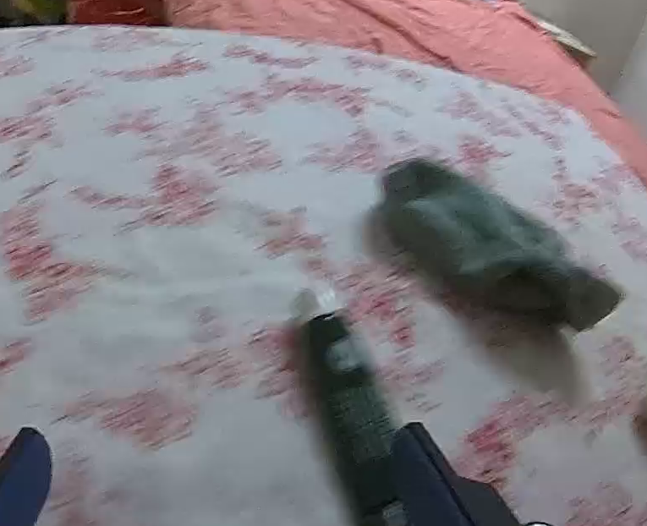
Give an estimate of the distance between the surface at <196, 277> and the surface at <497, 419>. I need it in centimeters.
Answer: approx. 11.8 cm
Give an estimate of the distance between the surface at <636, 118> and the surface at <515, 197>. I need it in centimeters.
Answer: approx. 318.6 cm
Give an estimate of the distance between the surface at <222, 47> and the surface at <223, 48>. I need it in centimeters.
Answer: approx. 0.3 cm
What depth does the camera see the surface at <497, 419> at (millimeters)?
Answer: approx. 170 mm
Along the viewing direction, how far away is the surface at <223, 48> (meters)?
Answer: approx. 0.332 m
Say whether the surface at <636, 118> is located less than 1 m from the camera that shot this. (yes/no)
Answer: no
